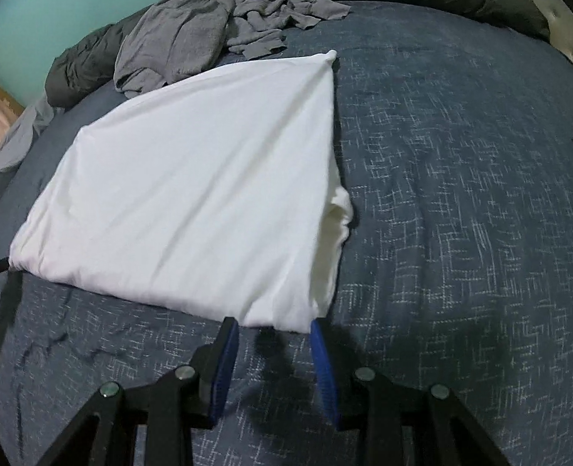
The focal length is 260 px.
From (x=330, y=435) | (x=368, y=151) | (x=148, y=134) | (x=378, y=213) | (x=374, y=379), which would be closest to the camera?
(x=374, y=379)

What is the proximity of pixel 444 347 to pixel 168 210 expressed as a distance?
0.20 metres

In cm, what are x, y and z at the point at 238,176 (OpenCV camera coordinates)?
(-3.3, -4.1, 17.5)

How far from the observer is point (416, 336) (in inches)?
4.37

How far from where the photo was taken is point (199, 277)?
5.67 inches

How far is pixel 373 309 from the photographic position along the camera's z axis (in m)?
0.12

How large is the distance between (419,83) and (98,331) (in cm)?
39.3

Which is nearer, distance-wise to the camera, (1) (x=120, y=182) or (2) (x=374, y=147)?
(2) (x=374, y=147)

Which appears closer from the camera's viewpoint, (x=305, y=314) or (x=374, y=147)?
(x=305, y=314)

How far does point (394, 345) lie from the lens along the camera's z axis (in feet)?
0.37

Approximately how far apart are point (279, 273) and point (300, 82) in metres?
0.19

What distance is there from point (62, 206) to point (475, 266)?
1.424 ft

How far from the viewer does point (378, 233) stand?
0.14 metres

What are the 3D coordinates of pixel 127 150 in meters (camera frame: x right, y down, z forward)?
(-0.192, -0.107, 0.257)

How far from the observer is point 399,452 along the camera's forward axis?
0.04 meters

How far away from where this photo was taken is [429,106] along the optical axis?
190 mm

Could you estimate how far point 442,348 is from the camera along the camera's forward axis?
0.339ft

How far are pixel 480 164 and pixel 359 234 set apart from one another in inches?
4.70

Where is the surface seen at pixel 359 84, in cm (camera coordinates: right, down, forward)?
(7.7, -15.8, 22.8)

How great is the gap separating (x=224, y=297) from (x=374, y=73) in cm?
27.5

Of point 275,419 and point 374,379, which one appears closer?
point 374,379

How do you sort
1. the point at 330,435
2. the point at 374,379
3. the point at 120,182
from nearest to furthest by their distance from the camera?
1. the point at 374,379
2. the point at 330,435
3. the point at 120,182

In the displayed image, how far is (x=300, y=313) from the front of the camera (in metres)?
0.12
